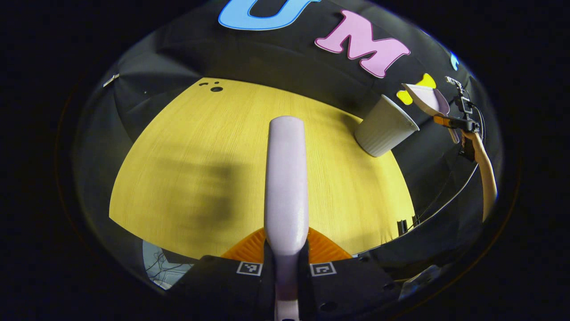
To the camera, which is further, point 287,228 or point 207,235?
point 207,235

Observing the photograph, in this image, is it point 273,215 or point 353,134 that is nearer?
point 273,215

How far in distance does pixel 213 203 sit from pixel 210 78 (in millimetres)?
717

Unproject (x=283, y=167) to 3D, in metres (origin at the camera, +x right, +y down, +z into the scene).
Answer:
(-0.001, 0.004, 0.119)

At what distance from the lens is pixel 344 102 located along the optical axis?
65.9 centimetres

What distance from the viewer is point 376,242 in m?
0.308

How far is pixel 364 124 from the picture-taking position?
1.760ft

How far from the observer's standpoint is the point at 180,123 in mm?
348

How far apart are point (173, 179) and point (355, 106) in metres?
0.866

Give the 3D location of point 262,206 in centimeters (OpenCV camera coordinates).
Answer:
(-4.9, 10.7, 29.3)

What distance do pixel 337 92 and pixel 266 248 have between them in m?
0.764

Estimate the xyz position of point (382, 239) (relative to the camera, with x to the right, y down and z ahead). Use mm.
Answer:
(323, 283, 321)

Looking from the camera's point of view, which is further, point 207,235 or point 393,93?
point 393,93

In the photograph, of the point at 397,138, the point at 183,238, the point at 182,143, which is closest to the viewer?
the point at 183,238

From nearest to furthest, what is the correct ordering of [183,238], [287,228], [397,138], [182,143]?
1. [287,228]
2. [183,238]
3. [182,143]
4. [397,138]

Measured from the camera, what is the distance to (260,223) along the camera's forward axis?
27.1 centimetres

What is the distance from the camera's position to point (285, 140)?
0.425ft

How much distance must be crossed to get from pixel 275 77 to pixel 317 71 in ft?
0.649

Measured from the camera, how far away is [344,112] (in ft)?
2.387

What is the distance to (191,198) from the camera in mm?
251

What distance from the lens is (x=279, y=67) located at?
50.8 centimetres

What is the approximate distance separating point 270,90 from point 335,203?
2.056ft

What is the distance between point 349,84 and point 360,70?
116 millimetres
